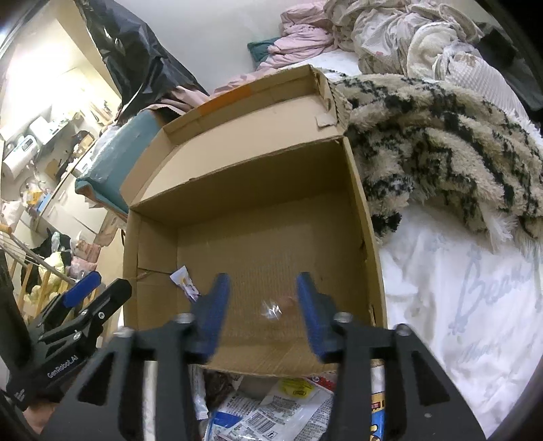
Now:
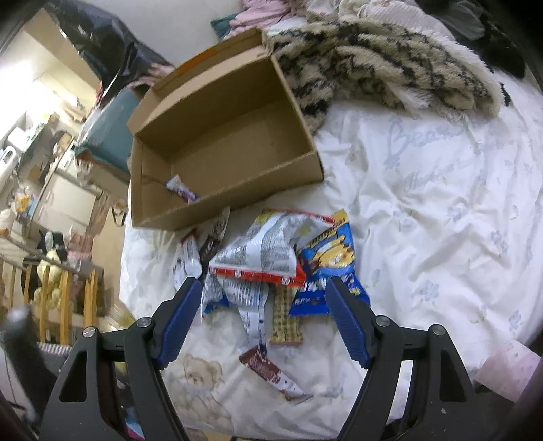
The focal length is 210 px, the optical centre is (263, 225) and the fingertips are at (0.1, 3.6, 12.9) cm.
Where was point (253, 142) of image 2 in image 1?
[290, 253]
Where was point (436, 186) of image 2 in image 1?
[488, 361]
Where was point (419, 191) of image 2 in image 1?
[471, 366]
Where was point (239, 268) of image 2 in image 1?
out of view
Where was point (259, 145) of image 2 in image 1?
[298, 260]
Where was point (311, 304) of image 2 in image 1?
out of view
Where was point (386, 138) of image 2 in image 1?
[460, 286]
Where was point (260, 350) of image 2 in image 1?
out of view
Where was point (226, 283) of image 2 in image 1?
out of view
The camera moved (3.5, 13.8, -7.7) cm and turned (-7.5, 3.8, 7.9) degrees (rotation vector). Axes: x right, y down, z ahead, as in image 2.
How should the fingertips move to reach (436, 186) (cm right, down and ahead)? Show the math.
Match in image 1: (488, 361)
Lens distortion: too large to triangulate
Estimated depth ≈ 18.1 cm
Right of the camera ≈ 20.5 cm
Down from the camera ≈ -4.6 cm
Offset = (right, down, depth) - fingertips = (20.5, -4.6, 18.1) - (0.1, 3.6, 12.9) = (20.4, -8.2, 5.2) cm
If I closed now, would that point be between the fingertips? no
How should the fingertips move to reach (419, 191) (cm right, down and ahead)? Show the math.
Match in image 1: (471, 366)
Lens distortion: too large to triangulate
Estimated depth ≈ 19.3 cm
Right of the camera ≈ 18.4 cm
Down from the camera ≈ -4.0 cm
Offset = (right, down, depth) - fingertips = (18.4, -4.0, 19.3) - (0.1, 3.6, 12.9) = (18.3, -7.6, 6.4) cm
If I closed now, would that point be between the fingertips? no
